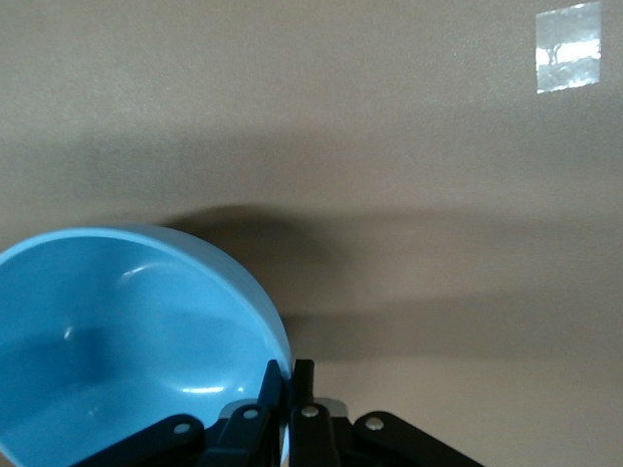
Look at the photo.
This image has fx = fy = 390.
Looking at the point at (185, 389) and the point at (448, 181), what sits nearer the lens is the point at (448, 181).
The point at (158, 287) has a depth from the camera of 19 cm.
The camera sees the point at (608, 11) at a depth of 15 cm.
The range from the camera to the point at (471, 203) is 17 cm.
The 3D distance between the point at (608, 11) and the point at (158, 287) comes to 22 cm.
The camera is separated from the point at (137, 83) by 17 cm.
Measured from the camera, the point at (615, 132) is 16 cm away.
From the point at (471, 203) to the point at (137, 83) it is 16 cm.
